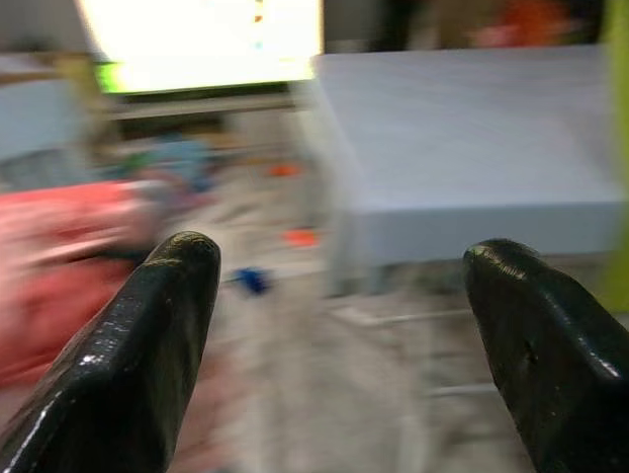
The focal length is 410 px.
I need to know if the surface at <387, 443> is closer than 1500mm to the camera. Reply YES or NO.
YES
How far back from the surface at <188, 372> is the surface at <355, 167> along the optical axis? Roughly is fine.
The gap is 273mm.
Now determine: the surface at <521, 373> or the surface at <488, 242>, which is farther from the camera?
The surface at <488, 242> is further away.
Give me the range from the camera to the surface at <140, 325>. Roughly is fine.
Around 62mm.
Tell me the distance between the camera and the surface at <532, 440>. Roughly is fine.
That's 72mm.
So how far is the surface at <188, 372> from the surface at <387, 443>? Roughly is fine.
Estimated: 940mm.
